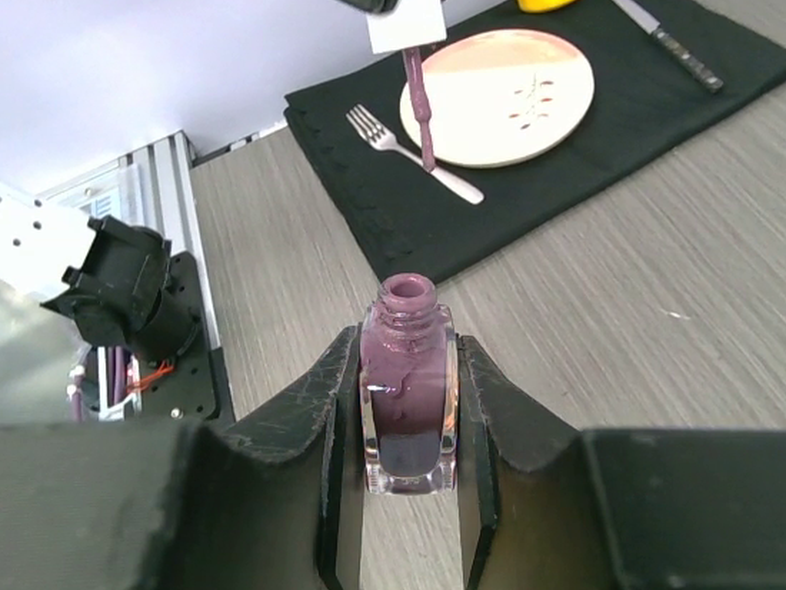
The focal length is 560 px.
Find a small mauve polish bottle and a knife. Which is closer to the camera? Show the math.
Small mauve polish bottle: at (409, 349), depth ≈ 11.5 cm
Knife: at (638, 13), depth ≈ 62.8 cm
Comparison: 11.5 < 62.8
Closer: small mauve polish bottle
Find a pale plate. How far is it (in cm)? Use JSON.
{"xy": [510, 92], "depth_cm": 60.7}
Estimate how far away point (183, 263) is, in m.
0.59
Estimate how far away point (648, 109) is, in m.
0.56
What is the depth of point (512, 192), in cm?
53.9
